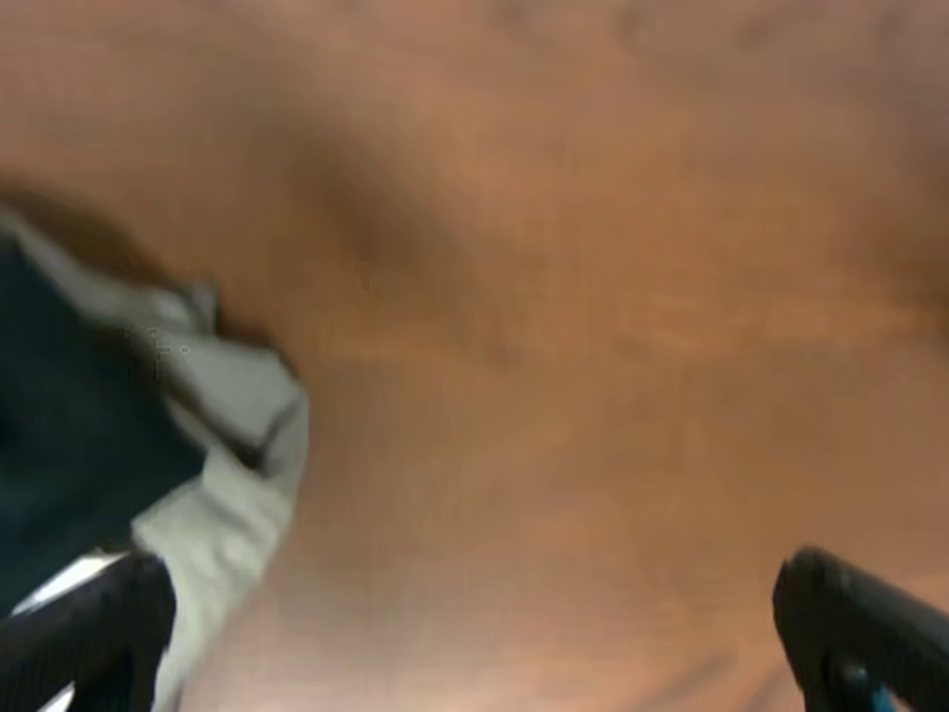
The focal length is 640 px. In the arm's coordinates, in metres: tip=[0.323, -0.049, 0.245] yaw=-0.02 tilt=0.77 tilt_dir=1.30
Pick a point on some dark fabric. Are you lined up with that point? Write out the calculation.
Dark fabric: pixel (12, 445)
Where the gripper would land if lowered straight down: (355, 552)
Error right in the picture: about -0.124 m
Error up in the picture: about 0.035 m
Picture right, in the arm's axes = (cos(yaw), sin(yaw)) = (cos(-0.02), sin(-0.02)) = (1.000, -0.020)
Picture up, in the arm's axes = (-sin(yaw), cos(yaw)) = (0.020, 1.000)
Move = error right * picture right + error up * picture up = -0.124 * (1.000, -0.020) + 0.035 * (0.020, 1.000) = (-0.123, 0.037) m
Goal = tip + move = (0.323, -0.049) + (-0.123, 0.037) = (0.200, -0.012) m
Length of the move = sqrt((-0.123)^2 + 0.037^2) = 0.128 m
Lined up (within 0.02 m)? 0.128 >= 0.02, so no
